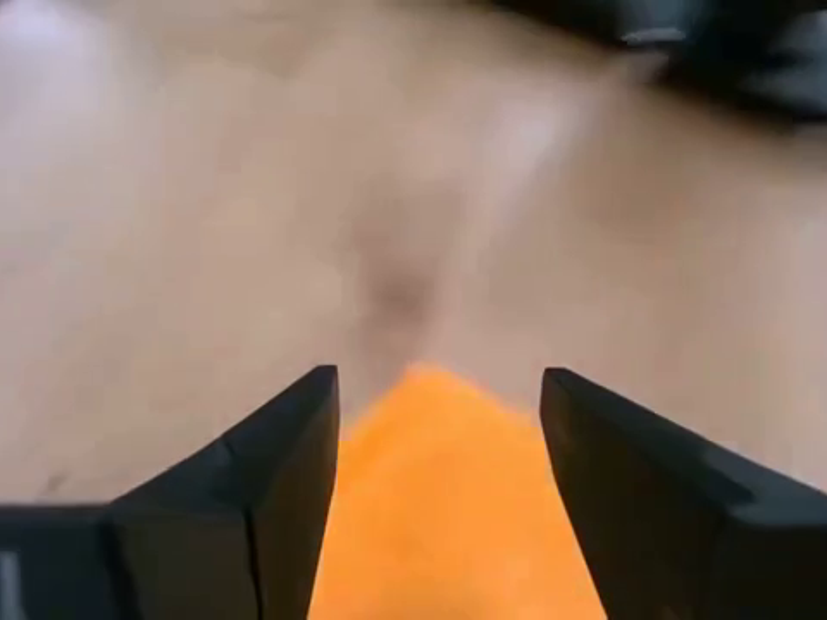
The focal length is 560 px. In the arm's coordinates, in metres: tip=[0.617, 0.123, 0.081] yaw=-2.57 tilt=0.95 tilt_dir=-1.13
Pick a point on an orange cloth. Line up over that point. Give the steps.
Orange cloth: at (450, 548)
Spot straight below the gripper: (373, 502)
Offset right in the picture: about 0.023 m
Offset up in the picture: about -0.012 m
Picture right, in the arm's axes = (cos(yaw), sin(yaw)) = (cos(-2.57), sin(-2.57)) = (-0.841, -0.541)
Picture up, in the arm's axes = (-sin(yaw), cos(yaw)) = (0.541, -0.841)
Move = offset right * picture right + offset up * picture up = 0.023 * (-0.841, -0.541) + (-0.012) * (0.541, -0.841) = (-0.026, -0.002) m
New position = tip + move = (0.617, 0.123) + (-0.026, -0.002) = (0.591, 0.121) m
Length of the move = sqrt((-0.026)^2 + (-0.002)^2) = 0.026 m
Lined up to begin with (within 0.02 m)? 0.026 >= 0.02, so no
